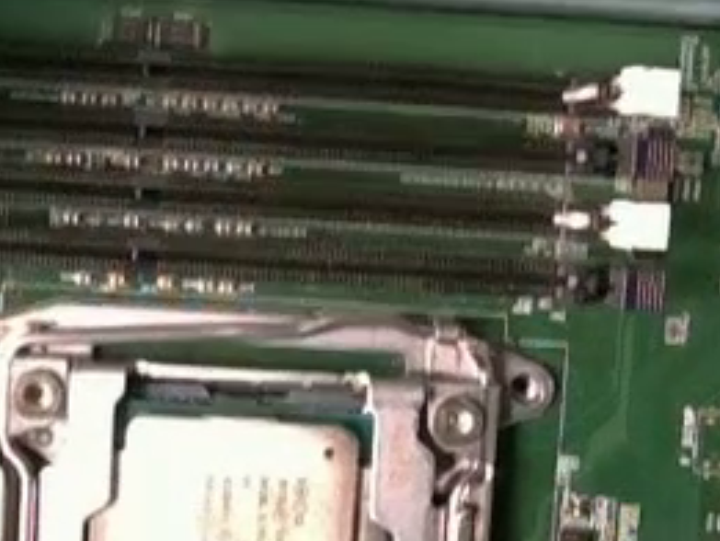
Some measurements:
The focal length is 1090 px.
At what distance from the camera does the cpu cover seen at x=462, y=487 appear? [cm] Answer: 18.3 cm.
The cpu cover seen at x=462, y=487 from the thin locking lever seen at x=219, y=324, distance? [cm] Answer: 4.9 cm.
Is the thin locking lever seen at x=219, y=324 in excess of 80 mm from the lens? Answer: Yep.
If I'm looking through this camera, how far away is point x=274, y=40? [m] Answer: 0.182 m.
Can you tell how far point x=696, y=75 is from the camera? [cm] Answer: 18.8 cm.
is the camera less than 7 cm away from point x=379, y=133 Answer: Nope.
